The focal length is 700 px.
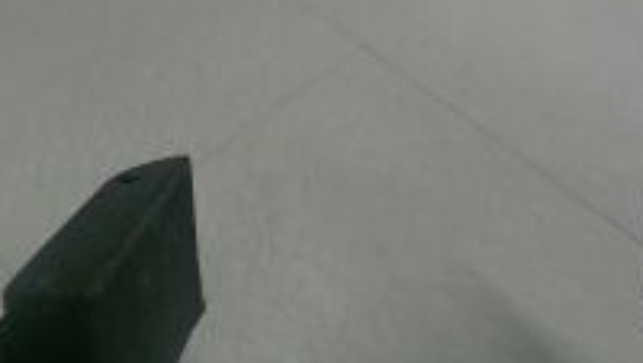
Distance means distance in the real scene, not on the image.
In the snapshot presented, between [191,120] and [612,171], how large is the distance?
95mm

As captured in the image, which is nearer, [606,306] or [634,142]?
[606,306]

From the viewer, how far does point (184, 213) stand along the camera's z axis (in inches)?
3.72

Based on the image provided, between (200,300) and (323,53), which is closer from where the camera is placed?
(200,300)

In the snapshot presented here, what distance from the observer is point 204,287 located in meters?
0.137

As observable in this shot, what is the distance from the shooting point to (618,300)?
5.21 inches

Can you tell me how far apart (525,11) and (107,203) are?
13.1 centimetres

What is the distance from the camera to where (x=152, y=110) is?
163mm

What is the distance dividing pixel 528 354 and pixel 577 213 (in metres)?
0.034

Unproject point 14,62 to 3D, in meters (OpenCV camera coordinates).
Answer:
(-0.075, -0.029, 0.174)

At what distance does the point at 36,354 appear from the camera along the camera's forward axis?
68mm

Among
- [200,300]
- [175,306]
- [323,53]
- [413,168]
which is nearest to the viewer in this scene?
[175,306]

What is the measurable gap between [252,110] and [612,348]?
0.091 metres

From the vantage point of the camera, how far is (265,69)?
17.0 centimetres

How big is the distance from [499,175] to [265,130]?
53mm

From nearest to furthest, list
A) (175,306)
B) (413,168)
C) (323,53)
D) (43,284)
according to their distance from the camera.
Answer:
(43,284) < (175,306) < (413,168) < (323,53)

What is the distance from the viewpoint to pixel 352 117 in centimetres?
16.0

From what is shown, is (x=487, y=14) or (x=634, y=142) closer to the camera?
(x=634, y=142)

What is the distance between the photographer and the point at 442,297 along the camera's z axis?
5.30 inches

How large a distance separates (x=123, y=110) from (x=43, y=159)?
0.020 m

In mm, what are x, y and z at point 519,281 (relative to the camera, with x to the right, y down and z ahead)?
(39, 19, 136)

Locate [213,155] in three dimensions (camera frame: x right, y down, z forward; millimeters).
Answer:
(-23, -6, 155)

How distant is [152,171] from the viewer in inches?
3.62
